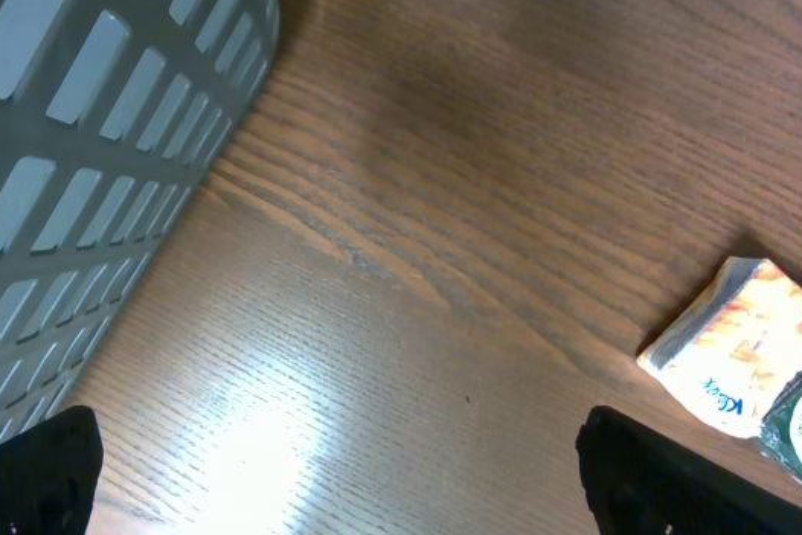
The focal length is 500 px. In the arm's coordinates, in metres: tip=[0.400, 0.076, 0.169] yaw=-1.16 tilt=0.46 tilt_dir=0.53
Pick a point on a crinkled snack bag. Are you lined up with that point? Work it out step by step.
Crinkled snack bag: pixel (738, 345)
Where the gripper would land: (352, 321)
Gap right in the picture ≈ 0.182 m
Gap up in the picture ≈ -0.004 m
Picture right, in the arm's axes = (cos(yaw), sin(yaw)) = (cos(-1.16), sin(-1.16)) = (0.399, -0.917)
Picture up, in the arm's axes = (-sin(yaw), cos(yaw)) = (0.917, 0.399)
Move = gap right × picture right + gap up × picture up = 0.182 × (0.399, -0.917) + (-0.004) × (0.917, 0.399) = (0.069, -0.168) m
New position = tip + move = (0.400, 0.076) + (0.069, -0.168) = (0.469, -0.092) m
Distance to move = √(0.069² + (-0.168)²) = 0.182 m
Lined up (within 0.02 m)? 0.182 ≥ 0.02, so no
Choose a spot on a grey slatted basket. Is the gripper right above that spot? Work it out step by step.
Grey slatted basket: pixel (48, 99)
Where the gripper would land: (352, 321)
Gap right in the picture ≈ -0.069 m
Gap up in the picture ≈ 0.070 m
Picture right, in the arm's axes = (cos(yaw), sin(yaw)) = (cos(-1.16), sin(-1.16)) = (0.399, -0.917)
Picture up, in the arm's axes = (-sin(yaw), cos(yaw)) = (0.917, 0.399)
Move = gap right × picture right + gap up × picture up = -0.069 × (0.399, -0.917) + 0.070 × (0.917, 0.399) = (0.037, 0.091) m
New position = tip + move = (0.400, 0.076) + (0.037, 0.091) = (0.437, 0.167) m
Distance to move = √(0.037² + 0.091²) = 0.098 m
Lined up (within 0.02 m)? 0.098 ≥ 0.02, so no
